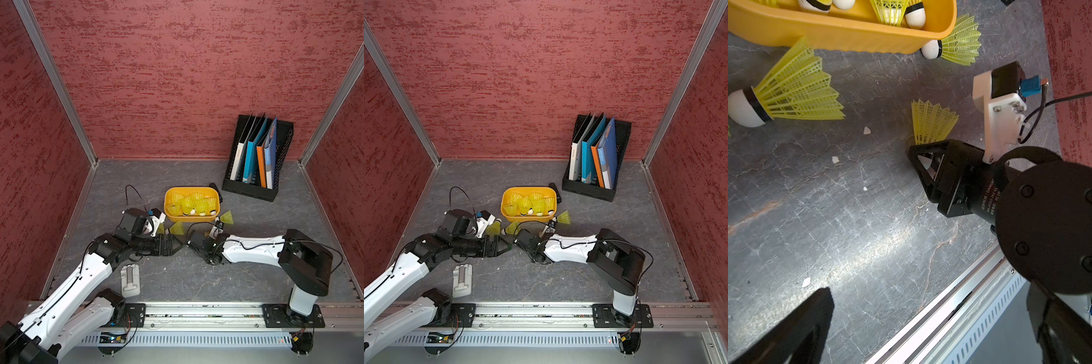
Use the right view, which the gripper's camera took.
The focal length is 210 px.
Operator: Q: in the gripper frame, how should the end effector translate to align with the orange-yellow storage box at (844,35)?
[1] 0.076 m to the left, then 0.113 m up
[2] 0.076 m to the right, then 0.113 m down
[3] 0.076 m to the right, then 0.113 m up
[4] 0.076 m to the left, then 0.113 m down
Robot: [1]
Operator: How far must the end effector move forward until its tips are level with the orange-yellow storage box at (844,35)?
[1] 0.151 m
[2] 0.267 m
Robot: [1]
